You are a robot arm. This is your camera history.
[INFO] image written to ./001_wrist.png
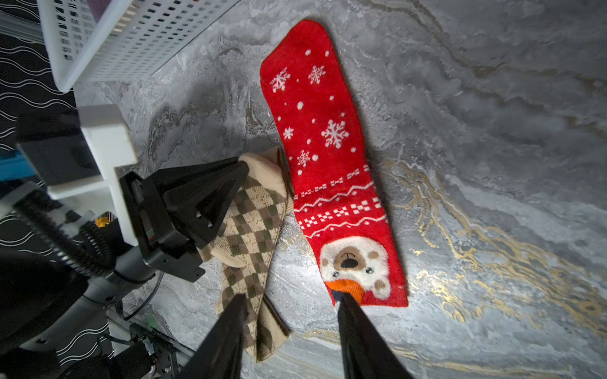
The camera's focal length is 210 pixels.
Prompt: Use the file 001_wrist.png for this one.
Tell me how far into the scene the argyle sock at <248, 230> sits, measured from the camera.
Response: It's about 0.25 m away.

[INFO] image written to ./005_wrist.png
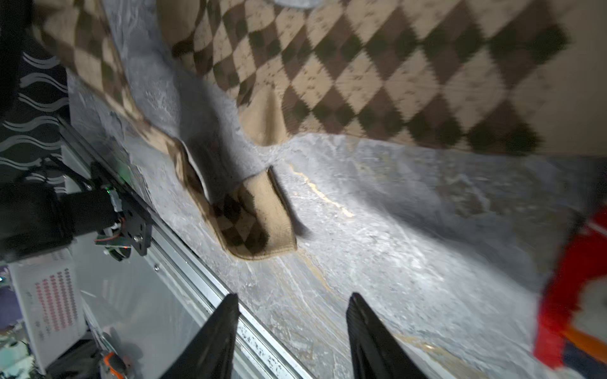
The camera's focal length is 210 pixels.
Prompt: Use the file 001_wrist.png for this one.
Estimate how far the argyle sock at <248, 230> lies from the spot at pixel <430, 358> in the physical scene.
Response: 0.20 m

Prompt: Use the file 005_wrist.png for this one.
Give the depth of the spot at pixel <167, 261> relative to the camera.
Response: I'd say 0.31 m.

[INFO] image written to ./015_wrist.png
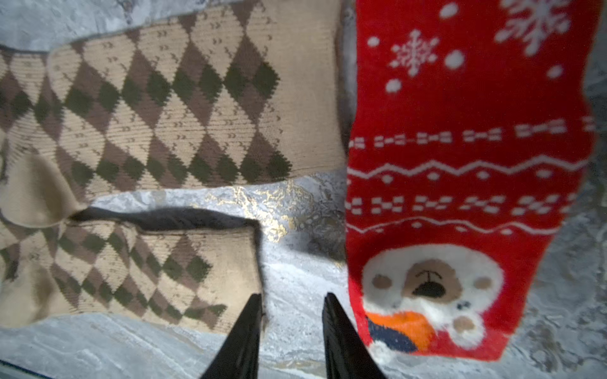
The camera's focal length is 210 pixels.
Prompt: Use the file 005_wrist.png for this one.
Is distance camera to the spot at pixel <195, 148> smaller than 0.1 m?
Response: No

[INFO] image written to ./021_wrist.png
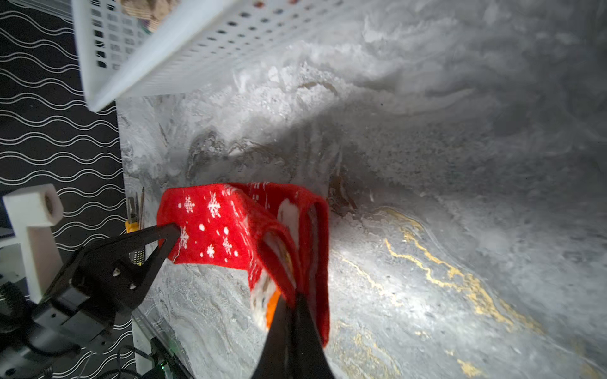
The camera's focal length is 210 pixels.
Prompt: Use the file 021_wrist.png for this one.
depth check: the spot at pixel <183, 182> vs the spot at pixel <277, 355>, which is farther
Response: Looks like the spot at pixel <183, 182>.

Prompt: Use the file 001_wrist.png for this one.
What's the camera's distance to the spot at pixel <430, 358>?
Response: 0.17 m, roughly.

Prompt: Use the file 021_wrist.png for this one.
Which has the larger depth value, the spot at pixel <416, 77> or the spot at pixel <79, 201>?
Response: The spot at pixel <79, 201> is the farther one.

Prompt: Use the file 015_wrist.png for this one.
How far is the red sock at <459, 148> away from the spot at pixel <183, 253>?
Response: The distance is about 0.15 m.

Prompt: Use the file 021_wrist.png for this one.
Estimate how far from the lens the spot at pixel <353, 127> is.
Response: I'd estimate 0.15 m.

